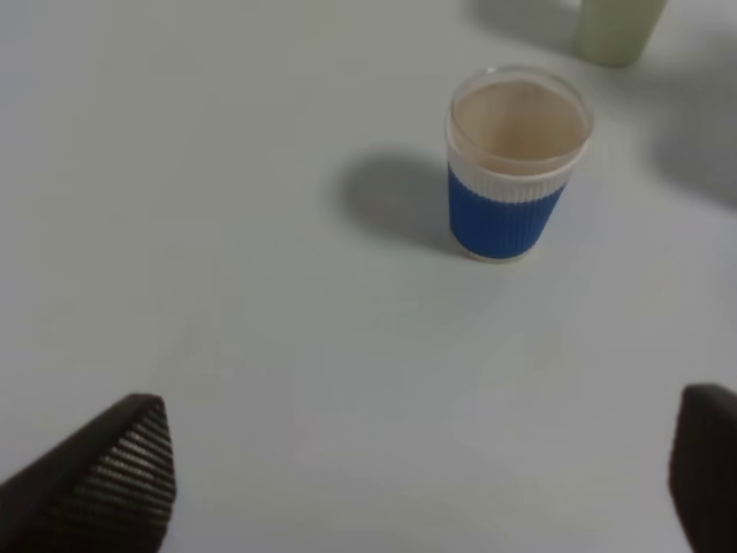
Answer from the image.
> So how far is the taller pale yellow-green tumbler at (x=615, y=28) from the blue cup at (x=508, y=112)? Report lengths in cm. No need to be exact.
~11 centimeters
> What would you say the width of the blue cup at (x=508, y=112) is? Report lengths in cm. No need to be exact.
Probably around 4 centimeters.
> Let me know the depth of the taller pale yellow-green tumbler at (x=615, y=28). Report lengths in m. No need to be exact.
Its depth is about 0.30 meters.
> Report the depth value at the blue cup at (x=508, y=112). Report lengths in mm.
Looks like 230 millimeters.
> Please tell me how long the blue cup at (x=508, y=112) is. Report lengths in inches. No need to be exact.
About 3 inches, I think.
